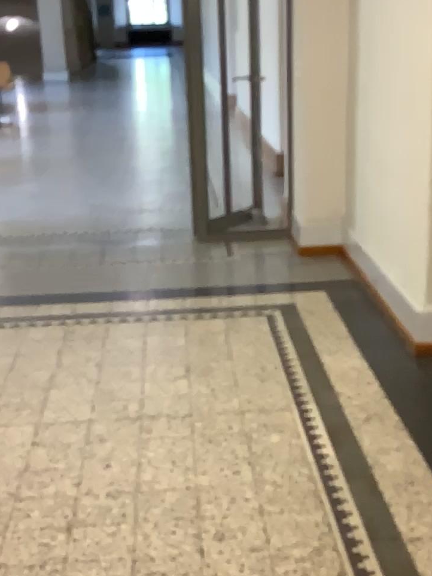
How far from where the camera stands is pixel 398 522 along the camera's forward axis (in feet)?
9.52

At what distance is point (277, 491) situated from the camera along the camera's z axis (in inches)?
123

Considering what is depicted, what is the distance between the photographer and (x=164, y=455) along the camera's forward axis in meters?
3.41

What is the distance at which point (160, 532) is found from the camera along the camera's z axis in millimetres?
2905

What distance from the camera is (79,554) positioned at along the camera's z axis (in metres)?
2.80

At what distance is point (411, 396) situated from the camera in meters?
3.82

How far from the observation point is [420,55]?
4.05 m

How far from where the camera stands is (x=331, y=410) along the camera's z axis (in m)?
3.72

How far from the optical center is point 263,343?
14.7 feet
